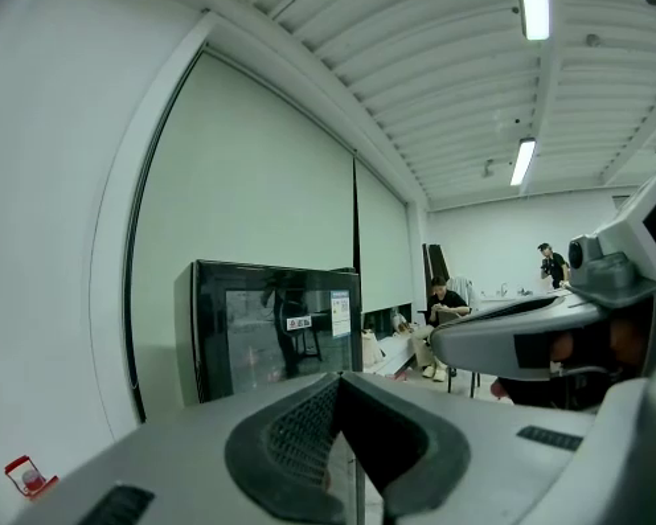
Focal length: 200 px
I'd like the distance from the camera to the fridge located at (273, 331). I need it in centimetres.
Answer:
About 35.6 centimetres from the camera.
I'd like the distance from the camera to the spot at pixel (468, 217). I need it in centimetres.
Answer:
About 396.6 centimetres from the camera.
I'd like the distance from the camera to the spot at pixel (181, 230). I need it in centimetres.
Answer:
About 86.5 centimetres from the camera.
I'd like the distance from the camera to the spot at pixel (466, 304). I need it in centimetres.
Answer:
About 216.6 centimetres from the camera.
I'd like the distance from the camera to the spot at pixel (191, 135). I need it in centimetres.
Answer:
About 91.2 centimetres from the camera.
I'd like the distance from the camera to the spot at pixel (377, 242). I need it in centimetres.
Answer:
About 253.1 centimetres from the camera.
